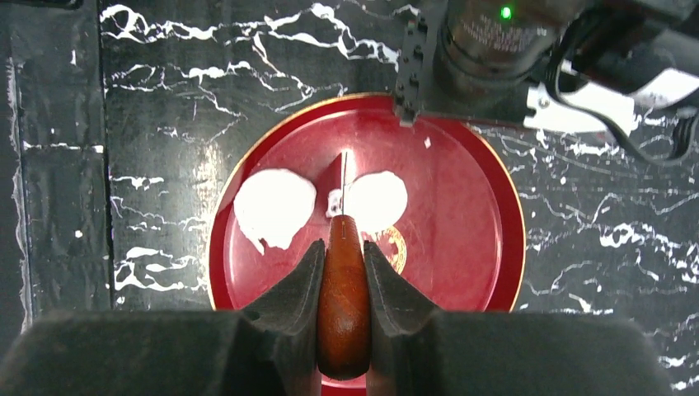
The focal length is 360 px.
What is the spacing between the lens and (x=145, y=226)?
319 millimetres

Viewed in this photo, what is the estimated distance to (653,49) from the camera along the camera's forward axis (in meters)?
0.13

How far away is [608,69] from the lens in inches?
5.64

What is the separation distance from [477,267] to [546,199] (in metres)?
0.10

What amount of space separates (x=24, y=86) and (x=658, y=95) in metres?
0.42

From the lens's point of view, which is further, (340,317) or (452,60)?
(452,60)

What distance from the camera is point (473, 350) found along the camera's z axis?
32 millimetres

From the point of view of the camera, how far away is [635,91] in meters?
0.15

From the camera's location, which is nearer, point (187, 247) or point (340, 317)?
point (340, 317)

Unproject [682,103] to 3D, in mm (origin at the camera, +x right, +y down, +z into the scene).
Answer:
(134, -40, 143)

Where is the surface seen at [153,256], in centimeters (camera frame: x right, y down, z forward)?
(-17.9, 5.0, 32.3)

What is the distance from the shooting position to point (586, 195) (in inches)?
15.23

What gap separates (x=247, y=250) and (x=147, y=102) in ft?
0.51

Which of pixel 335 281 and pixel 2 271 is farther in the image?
pixel 2 271

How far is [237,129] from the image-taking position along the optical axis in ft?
1.05

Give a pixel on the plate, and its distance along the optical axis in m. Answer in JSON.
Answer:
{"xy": [462, 247], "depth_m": 0.367}

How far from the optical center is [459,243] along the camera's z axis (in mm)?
366

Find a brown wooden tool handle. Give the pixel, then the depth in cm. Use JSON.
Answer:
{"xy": [344, 297], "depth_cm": 10.0}

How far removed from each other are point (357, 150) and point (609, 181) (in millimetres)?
285
